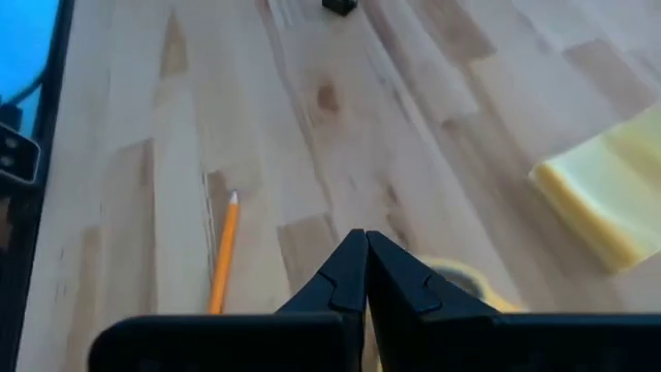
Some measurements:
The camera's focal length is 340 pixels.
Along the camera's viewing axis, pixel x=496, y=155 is 23.7 centimeters out.
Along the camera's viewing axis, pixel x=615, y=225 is 19.9 centimeters out.
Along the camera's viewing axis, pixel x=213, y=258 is 22.9 centimeters out.
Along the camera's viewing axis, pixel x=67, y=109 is 32.1 centimeters out.
